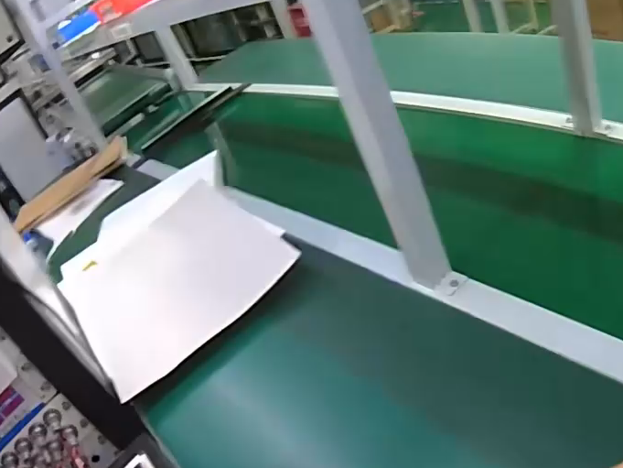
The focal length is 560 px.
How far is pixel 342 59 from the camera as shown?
0.583 meters

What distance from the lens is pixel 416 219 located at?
69.9cm

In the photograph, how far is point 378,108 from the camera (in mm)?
610

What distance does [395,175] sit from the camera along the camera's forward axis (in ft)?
2.177
